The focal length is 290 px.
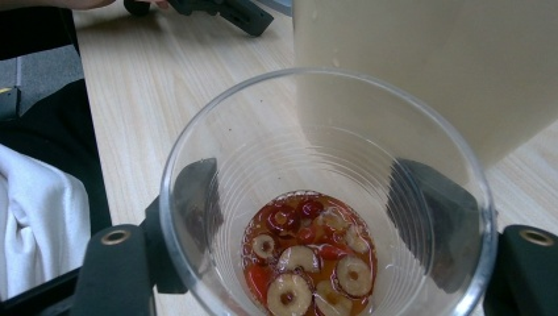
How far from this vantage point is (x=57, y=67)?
1.255 meters

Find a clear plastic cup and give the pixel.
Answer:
(316, 119)

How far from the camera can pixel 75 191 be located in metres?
0.195

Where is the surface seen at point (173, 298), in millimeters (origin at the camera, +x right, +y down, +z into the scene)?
(-50, 66, 134)

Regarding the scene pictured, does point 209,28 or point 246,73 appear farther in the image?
point 209,28

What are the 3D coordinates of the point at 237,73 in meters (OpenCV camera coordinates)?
(-0.033, -0.068, 0.229)

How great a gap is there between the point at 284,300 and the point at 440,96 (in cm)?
9.9

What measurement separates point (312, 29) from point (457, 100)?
6.6 cm

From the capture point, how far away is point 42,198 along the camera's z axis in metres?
0.184

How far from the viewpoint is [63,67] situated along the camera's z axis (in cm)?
125.3

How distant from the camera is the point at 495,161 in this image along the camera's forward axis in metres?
0.152

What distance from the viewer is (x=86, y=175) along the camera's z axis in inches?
9.51

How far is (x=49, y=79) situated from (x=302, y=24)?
150.3 centimetres

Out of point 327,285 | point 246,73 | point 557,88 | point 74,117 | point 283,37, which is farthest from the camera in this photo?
point 74,117

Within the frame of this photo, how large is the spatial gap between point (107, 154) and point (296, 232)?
15.6 cm

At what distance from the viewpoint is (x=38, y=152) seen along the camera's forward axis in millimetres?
266

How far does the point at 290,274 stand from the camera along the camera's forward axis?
0.284 ft

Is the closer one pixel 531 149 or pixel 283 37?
pixel 531 149
